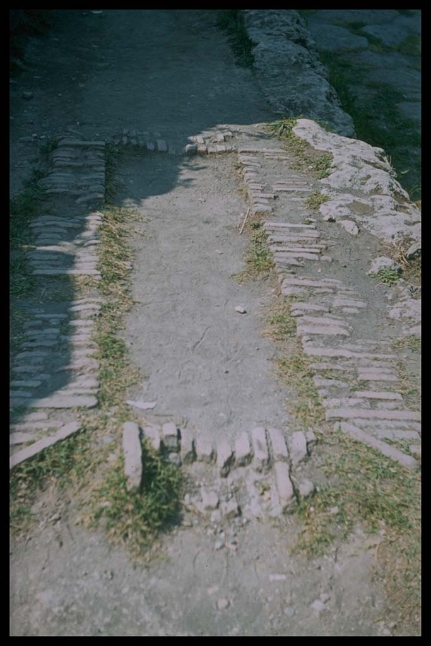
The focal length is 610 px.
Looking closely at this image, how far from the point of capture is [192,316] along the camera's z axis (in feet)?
14.1

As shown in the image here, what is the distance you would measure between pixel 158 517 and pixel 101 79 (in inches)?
250

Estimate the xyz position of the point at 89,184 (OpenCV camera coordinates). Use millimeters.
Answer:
(-1123, -1233, 5438)

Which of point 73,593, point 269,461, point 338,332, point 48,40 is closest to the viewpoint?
point 73,593

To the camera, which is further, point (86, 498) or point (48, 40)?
point (48, 40)

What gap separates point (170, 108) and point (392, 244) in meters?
3.44

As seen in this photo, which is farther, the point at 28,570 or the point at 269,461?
the point at 269,461

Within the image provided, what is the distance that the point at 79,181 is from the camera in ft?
18.0

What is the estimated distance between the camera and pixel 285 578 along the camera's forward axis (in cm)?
287

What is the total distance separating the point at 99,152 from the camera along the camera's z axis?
5938mm

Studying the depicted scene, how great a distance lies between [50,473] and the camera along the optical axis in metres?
3.04

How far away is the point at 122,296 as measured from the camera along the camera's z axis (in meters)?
4.40

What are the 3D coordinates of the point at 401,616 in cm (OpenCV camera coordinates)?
(86, 136, 282)

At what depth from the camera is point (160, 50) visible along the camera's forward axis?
882 cm

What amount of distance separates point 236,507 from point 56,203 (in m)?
3.27

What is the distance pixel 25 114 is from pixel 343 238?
3.86 m

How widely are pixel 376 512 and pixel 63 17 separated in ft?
30.0

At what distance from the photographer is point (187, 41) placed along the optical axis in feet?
29.8

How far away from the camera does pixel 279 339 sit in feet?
13.6

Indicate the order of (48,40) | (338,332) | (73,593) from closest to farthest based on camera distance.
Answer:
(73,593) < (338,332) < (48,40)

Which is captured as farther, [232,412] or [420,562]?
[232,412]

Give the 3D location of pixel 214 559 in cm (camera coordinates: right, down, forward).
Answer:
(-1, 112, 290)

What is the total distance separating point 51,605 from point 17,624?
151mm
